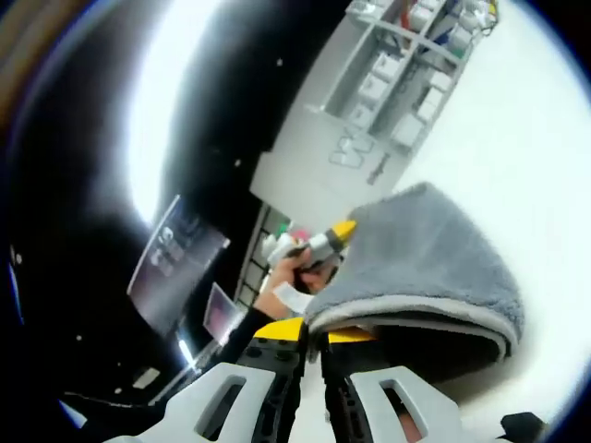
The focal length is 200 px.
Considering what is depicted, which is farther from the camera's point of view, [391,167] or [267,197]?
[267,197]

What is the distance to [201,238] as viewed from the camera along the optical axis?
0.70m

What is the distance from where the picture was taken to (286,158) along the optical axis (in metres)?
3.48

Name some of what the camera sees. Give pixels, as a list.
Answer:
- towel [425, 249]

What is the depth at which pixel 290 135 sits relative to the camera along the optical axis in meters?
3.26

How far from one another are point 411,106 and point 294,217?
2925mm

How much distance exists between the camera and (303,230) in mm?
3933

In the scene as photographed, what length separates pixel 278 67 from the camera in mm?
2360

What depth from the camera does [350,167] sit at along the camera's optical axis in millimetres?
3092

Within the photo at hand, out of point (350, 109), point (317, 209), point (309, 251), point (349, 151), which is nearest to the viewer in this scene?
point (309, 251)

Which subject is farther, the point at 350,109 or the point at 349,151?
the point at 349,151

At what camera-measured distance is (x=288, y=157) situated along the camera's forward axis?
346.1cm

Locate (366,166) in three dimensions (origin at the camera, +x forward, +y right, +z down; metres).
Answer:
(2.972, 0.950, -1.033)

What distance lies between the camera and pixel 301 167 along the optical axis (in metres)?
3.46

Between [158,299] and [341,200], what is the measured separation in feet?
10.22

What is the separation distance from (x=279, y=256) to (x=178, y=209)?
0.65 meters

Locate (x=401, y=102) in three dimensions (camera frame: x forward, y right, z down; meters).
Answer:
(2.112, 1.322, -1.800)

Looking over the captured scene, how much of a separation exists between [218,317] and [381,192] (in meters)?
2.97
